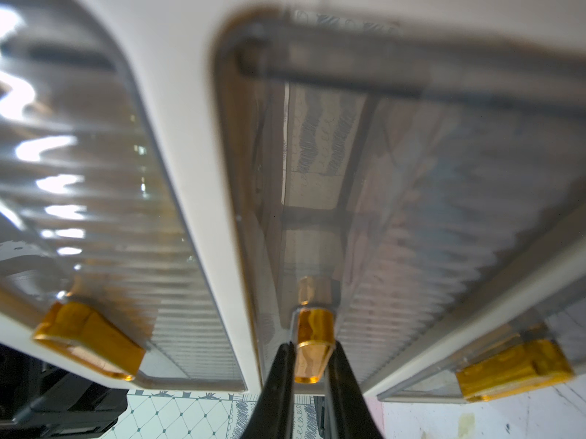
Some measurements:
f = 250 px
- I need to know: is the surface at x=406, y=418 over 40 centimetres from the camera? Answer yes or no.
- no
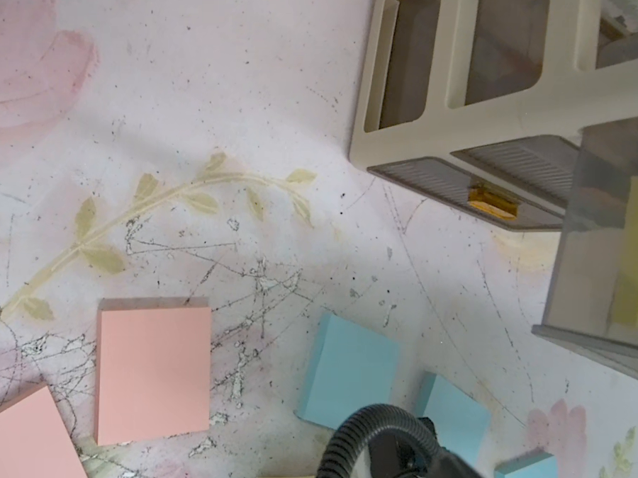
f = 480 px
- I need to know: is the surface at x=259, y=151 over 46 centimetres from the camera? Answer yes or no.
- no
